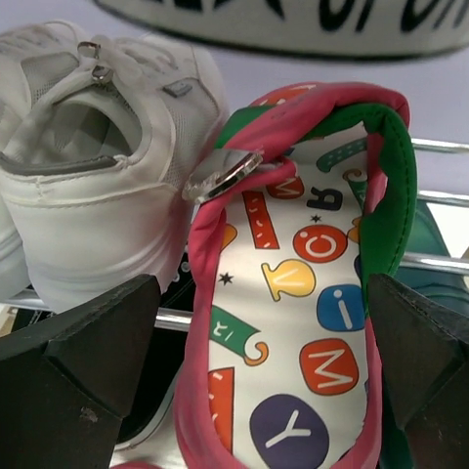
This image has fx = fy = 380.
**Estimate the left/right move needed to align the gripper with the sneaker near (97, 165). Answer in millimetres.**
Seen from the wrist camera, the sneaker near (97, 165) is offset from the fingertips by 63 millimetres left.

**What left-right shift would put the TCP in line with the flip-flop near (277, 391) (millimetres)?**
The horizontal offset in the image from the tool tip to the flip-flop near (277, 391) is 6 millimetres right.

**What forward distance along the tool axis separates the fingertips from the sneaker near (97, 165) (millimetres)?**
The axial distance from the jaws to the sneaker near (97, 165) is 32 millimetres.

